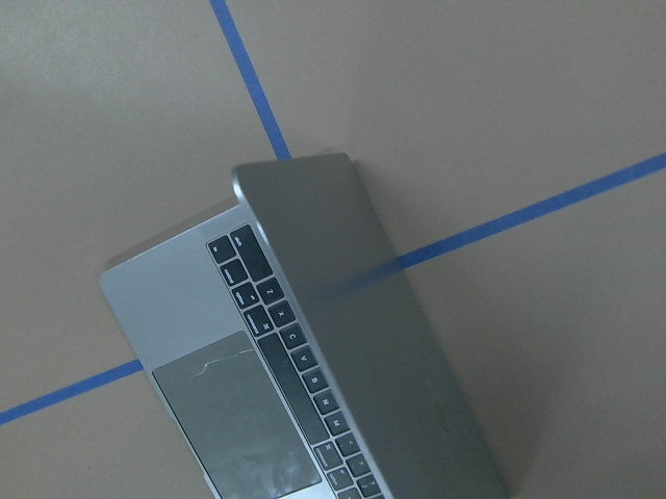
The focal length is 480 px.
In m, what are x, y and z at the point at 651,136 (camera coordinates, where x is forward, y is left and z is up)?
(0.328, -0.218, 0.078)

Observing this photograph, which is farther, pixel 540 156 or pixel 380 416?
pixel 540 156

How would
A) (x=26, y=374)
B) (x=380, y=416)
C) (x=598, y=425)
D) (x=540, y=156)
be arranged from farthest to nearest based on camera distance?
(x=26, y=374) → (x=598, y=425) → (x=540, y=156) → (x=380, y=416)

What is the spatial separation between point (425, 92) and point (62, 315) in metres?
0.340

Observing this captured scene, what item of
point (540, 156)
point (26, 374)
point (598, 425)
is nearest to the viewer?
point (540, 156)

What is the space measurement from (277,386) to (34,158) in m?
0.264

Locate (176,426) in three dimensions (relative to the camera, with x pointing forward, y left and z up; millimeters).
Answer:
(408, 132, -148)

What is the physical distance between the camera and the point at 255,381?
0.374m

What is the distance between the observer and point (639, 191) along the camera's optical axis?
1.099ft

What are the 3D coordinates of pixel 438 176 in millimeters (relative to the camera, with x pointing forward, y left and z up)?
(348, -76, 54)

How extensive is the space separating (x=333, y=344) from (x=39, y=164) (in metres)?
0.314

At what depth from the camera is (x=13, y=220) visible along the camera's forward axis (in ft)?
1.298

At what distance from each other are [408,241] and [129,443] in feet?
0.970

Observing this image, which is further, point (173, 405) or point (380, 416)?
point (173, 405)

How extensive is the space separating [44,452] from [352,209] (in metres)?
0.363

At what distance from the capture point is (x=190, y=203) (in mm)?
373

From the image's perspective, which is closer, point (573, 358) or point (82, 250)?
point (573, 358)

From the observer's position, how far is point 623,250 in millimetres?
343

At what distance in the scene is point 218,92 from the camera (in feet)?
1.166

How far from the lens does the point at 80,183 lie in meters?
0.382

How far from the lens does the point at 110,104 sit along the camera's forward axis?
36.8 cm

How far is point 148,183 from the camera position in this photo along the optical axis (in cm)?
37.5

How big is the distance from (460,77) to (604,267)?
170 millimetres
